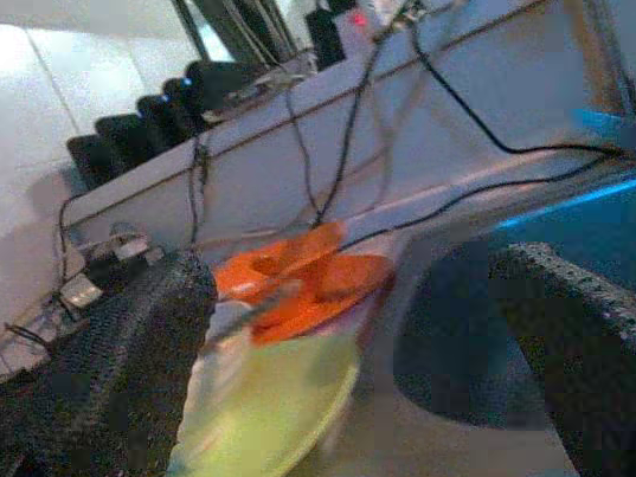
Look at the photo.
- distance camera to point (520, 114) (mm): 546
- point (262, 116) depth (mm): 650
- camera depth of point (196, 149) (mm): 702
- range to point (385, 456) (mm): 237
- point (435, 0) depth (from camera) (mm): 525
